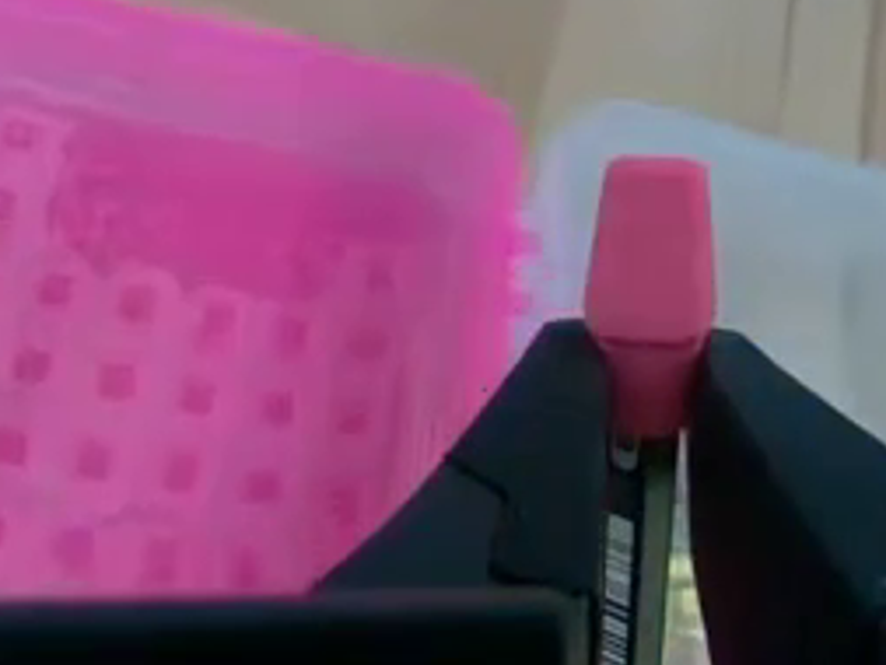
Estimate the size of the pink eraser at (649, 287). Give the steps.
True span ~ 2.6 cm
Edge pixels: (649, 159), (649, 435)
Apparent span = 435 - 159 = 276 px
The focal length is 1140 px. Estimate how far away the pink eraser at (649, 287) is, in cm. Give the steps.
Distance from the camera = focal length * true span / apparent span = 1140 * 2.6 / 276 = 10.7 cm
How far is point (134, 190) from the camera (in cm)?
25.5
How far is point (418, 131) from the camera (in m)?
0.285
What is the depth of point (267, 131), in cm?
27.3
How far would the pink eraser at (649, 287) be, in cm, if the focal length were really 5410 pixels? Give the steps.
Distance from the camera = focal length * true span / apparent span = 5410 * 2.6 / 276 = 51.0 cm
